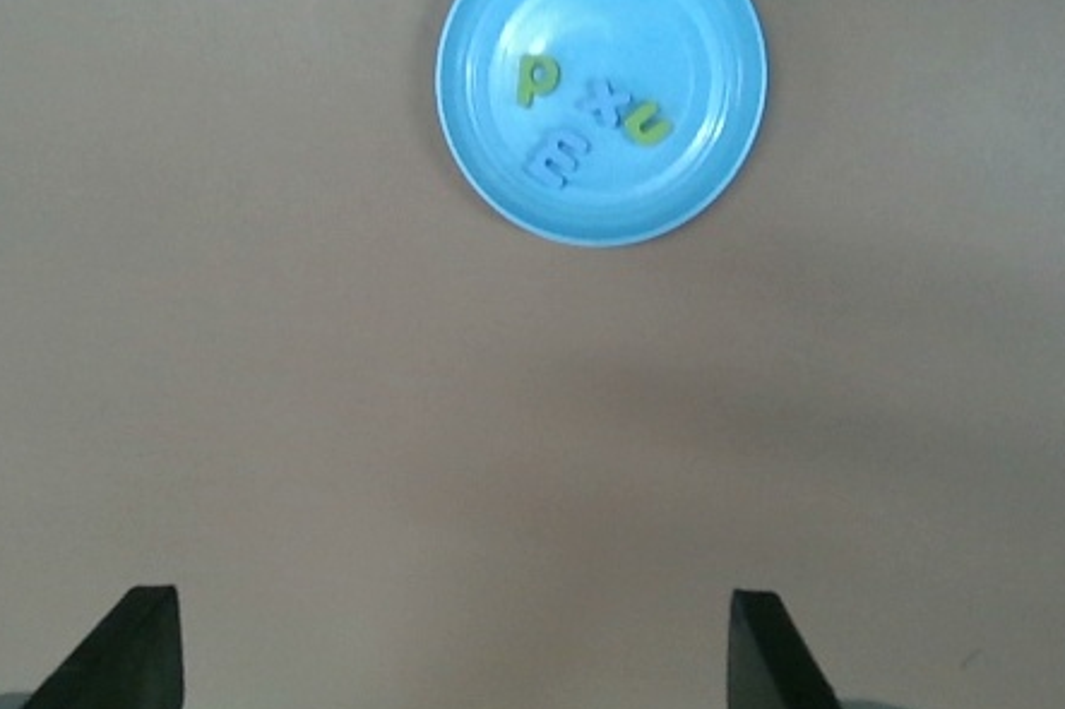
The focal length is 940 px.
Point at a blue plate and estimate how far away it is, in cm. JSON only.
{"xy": [604, 51], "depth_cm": 57.6}
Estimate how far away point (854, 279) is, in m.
0.61
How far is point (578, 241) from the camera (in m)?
0.58
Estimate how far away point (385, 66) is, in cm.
59.1
